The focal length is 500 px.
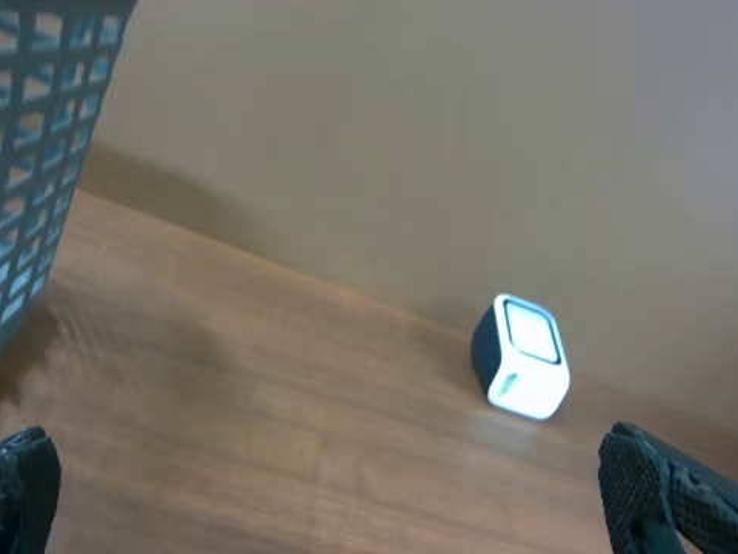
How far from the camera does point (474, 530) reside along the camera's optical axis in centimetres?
39.6

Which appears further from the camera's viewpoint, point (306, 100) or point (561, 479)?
point (306, 100)

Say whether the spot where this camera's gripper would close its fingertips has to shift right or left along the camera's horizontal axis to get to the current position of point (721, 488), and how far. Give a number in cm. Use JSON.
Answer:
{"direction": "right", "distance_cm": 5.4}

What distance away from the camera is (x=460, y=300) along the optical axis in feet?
2.281

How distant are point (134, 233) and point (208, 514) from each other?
0.373 metres

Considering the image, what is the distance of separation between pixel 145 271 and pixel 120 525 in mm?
293

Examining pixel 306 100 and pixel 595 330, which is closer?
pixel 306 100

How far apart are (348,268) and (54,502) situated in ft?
1.930

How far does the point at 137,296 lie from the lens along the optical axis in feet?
1.545

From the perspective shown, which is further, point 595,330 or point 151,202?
point 595,330

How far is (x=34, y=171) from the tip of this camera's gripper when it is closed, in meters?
0.254

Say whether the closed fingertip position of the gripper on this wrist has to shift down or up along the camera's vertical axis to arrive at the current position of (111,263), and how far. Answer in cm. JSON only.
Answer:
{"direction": "up", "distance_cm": 4.8}

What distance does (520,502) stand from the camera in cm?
44.8

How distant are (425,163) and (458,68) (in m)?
0.112

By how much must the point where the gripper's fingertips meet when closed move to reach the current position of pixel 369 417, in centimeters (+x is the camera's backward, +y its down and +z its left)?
(-36.8, 9.6, -0.7)

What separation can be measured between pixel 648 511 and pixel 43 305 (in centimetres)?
45.5

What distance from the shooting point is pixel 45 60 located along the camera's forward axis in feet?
0.718

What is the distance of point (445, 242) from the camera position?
65.6 centimetres

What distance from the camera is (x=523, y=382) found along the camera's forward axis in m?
0.557

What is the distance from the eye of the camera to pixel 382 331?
2.014 ft

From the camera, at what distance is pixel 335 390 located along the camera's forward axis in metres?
0.476

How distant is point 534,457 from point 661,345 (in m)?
0.346

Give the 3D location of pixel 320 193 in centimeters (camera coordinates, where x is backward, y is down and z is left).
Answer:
(-62.1, -10.4, 6.1)

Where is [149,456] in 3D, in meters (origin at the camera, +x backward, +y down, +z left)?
(-0.326, 0.120, 0.147)

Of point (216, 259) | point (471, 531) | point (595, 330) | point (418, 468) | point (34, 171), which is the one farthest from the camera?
point (595, 330)

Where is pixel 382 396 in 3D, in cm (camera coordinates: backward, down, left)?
(-49.9, 11.9, -1.2)

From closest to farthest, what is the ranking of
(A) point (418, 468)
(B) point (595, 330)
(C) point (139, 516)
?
(C) point (139, 516) < (A) point (418, 468) < (B) point (595, 330)
